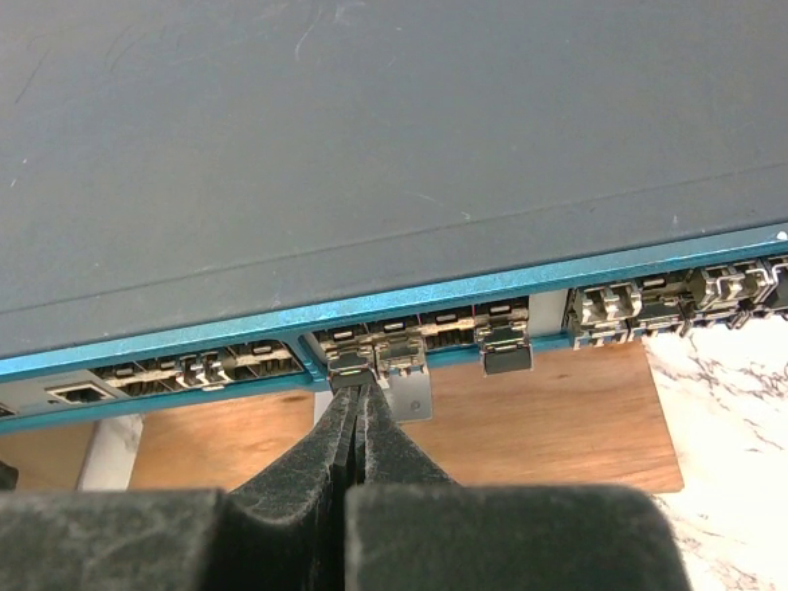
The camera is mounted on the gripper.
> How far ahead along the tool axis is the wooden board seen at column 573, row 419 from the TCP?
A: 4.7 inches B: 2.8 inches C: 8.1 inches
A
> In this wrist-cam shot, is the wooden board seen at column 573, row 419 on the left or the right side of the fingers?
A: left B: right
B
